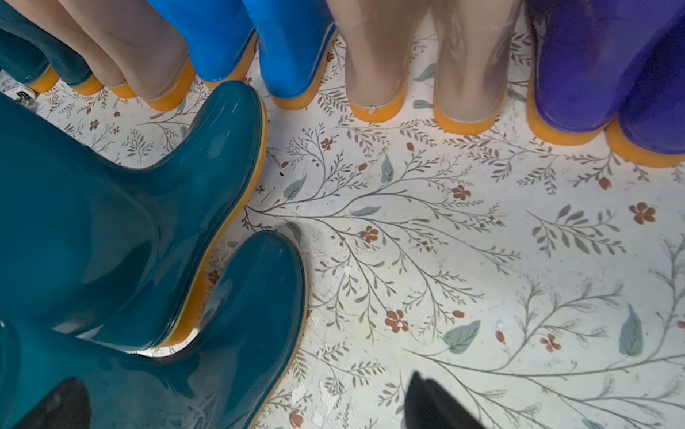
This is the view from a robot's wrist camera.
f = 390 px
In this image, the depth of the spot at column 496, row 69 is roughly 33.6 cm.
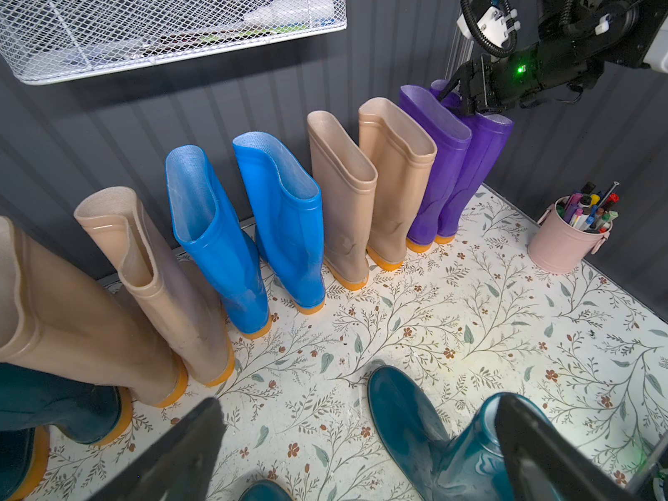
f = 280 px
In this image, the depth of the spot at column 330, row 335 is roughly 49.7 cm.
